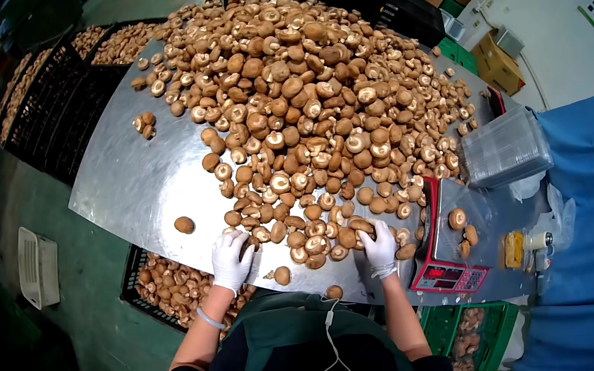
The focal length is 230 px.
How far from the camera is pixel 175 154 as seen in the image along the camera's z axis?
577mm

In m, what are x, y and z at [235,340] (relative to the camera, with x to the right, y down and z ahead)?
(-0.088, 0.213, 0.258)

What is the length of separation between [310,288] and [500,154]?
2.195 feet

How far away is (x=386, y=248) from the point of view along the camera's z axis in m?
0.457

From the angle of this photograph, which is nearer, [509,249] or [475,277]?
[475,277]

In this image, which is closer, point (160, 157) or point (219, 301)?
point (219, 301)

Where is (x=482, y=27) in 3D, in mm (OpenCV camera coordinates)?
(1714, -1498, 1247)

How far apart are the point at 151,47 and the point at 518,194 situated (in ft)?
5.544

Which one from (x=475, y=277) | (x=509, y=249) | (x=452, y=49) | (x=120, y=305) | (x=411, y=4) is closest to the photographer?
(x=475, y=277)

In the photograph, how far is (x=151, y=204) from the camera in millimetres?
533

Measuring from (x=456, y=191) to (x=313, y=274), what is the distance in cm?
45.2

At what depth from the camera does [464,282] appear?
0.521 meters

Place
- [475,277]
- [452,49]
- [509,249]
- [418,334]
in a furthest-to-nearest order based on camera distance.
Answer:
[452,49]
[509,249]
[475,277]
[418,334]

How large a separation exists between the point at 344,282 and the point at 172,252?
44.2 cm

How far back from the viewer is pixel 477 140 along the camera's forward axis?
0.573 m

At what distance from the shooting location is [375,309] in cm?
50.9

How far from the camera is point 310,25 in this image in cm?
46.2

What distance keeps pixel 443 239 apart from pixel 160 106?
918 millimetres

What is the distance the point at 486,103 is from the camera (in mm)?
862

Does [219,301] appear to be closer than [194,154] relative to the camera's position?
Yes

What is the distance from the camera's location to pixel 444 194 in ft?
1.713

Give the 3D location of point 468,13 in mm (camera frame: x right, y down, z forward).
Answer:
(1735, -1779, 1367)

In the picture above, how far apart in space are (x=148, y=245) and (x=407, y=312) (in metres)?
0.636
